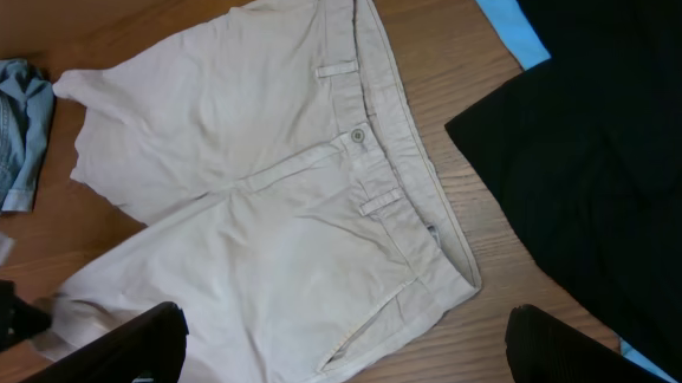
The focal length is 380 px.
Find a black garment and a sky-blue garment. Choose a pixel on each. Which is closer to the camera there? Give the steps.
Black garment: at (591, 143), depth: about 37.5 cm
Sky-blue garment: at (11, 91), depth: about 63.1 cm
Compare the depths: 37.5 < 63.1
Closer: black garment
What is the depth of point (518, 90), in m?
0.411
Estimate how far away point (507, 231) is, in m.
0.410
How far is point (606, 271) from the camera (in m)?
0.359
